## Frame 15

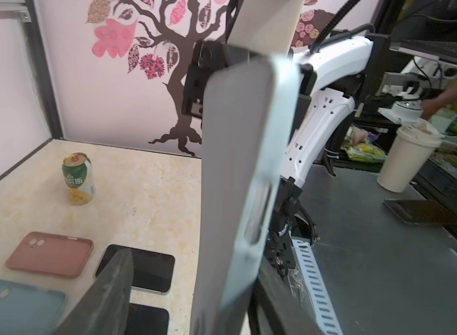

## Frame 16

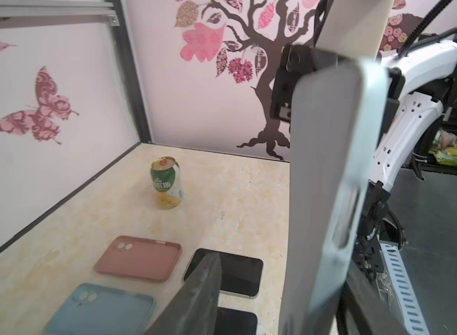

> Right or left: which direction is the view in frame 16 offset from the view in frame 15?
Left.
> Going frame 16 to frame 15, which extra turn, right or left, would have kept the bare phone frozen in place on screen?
Left.
